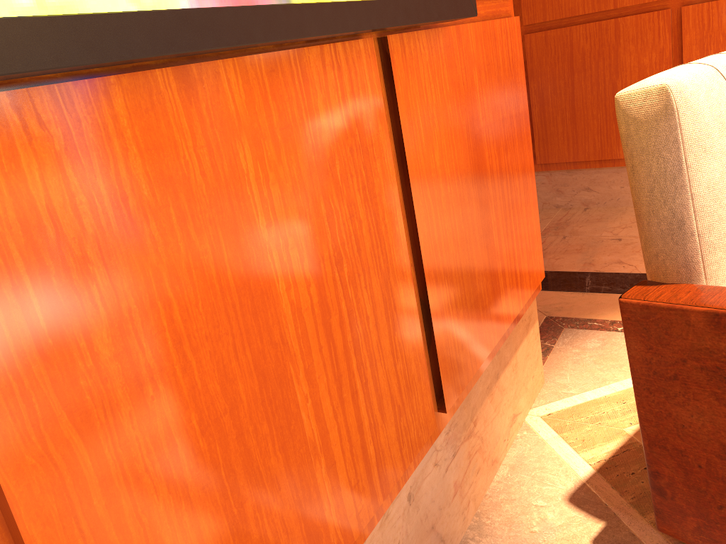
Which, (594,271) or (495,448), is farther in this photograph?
(594,271)

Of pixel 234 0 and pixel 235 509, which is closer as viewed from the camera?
pixel 234 0

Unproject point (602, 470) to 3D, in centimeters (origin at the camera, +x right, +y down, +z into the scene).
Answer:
(61, 57, 159)

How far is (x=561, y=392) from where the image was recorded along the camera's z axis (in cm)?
196

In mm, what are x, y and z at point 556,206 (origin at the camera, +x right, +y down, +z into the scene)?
(1191, -249, 3860)

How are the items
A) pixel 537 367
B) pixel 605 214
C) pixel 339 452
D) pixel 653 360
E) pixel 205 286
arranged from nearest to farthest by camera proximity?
pixel 205 286 < pixel 339 452 < pixel 653 360 < pixel 537 367 < pixel 605 214

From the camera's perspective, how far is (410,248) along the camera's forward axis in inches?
47.0

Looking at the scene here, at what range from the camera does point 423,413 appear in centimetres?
120

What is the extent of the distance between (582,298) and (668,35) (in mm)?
1586

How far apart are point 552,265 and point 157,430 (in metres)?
2.57

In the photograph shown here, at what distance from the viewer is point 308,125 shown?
2.92ft

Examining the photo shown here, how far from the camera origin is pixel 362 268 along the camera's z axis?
1.01m

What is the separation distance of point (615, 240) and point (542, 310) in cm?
87

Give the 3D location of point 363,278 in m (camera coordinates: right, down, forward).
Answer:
(0.00, 0.05, 1.02)

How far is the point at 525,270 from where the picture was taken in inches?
68.2

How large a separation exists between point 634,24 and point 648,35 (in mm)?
94

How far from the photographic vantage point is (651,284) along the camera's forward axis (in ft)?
4.05

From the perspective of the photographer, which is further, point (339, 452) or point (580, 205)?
point (580, 205)

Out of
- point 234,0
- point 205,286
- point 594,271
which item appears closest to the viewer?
point 234,0

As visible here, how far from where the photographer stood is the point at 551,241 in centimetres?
330

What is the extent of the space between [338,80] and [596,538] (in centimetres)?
114

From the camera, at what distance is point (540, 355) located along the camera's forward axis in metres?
1.98

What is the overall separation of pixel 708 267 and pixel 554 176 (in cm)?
271
